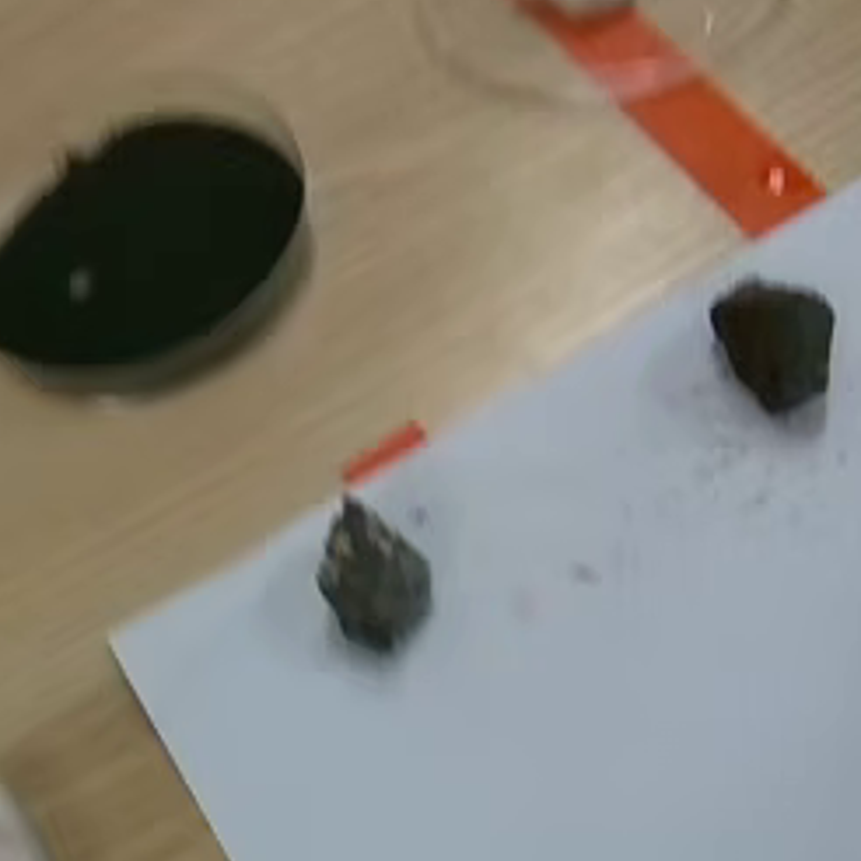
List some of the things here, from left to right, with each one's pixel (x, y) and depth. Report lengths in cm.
- dark rock: [376, 586]; 26.4 cm
- dark rock: [778, 341]; 26.6 cm

